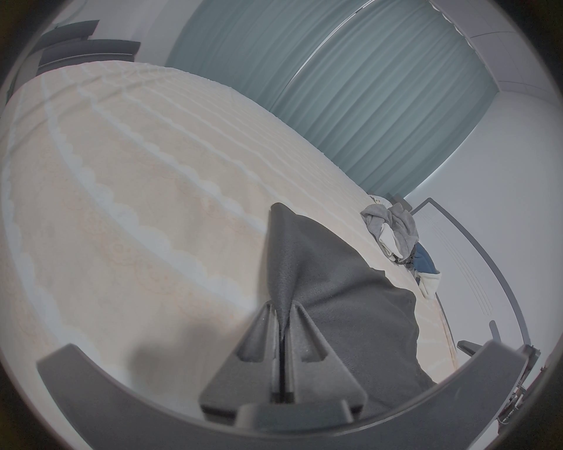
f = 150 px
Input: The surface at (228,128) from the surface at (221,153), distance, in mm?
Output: 127 mm.
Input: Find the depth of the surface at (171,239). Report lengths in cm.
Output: 9.0 cm.
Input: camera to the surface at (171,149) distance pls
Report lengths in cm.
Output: 13.9 cm.
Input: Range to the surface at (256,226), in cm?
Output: 14.8 cm.
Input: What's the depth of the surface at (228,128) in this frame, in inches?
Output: 10.7 in.
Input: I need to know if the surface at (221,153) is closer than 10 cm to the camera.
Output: No.
